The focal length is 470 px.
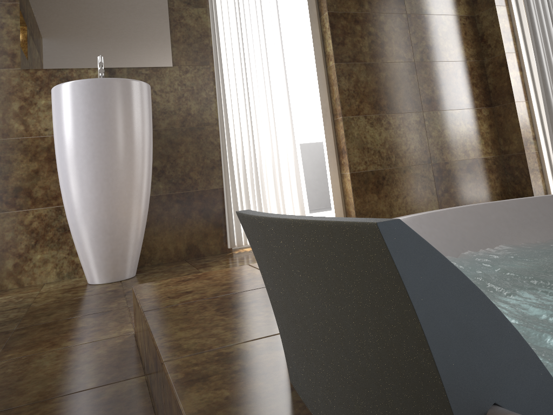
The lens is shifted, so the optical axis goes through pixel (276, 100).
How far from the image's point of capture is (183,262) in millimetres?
2418

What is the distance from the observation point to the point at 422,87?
3267 mm

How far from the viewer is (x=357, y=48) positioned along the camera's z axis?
3143 millimetres

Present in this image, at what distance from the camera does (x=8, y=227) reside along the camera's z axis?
2242mm

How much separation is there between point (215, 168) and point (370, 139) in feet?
3.43

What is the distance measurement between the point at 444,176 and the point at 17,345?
2661mm

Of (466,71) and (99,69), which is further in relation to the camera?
(466,71)

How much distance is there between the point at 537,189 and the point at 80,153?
9.50 feet

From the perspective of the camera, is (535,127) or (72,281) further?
(535,127)

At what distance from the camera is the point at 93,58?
252 centimetres

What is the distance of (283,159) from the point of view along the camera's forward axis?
279 cm

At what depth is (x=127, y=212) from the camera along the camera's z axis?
208 centimetres

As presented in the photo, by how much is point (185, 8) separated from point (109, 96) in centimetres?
89

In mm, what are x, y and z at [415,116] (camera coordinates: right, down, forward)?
(953, 116, 3197)

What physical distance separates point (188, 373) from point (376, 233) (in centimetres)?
47

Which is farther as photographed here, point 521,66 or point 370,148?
point 521,66

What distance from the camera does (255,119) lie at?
2.74 m

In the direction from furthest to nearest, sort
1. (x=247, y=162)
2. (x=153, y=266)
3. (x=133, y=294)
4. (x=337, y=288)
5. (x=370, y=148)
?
(x=370, y=148), (x=247, y=162), (x=153, y=266), (x=133, y=294), (x=337, y=288)

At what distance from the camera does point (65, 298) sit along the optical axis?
1835mm

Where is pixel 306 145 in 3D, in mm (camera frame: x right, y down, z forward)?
(365, 555, 5691)

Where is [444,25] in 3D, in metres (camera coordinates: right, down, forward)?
(1.24, -0.55, 3.45)

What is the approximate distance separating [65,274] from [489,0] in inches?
129

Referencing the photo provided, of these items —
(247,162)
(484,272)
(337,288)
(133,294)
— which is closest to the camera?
(337,288)
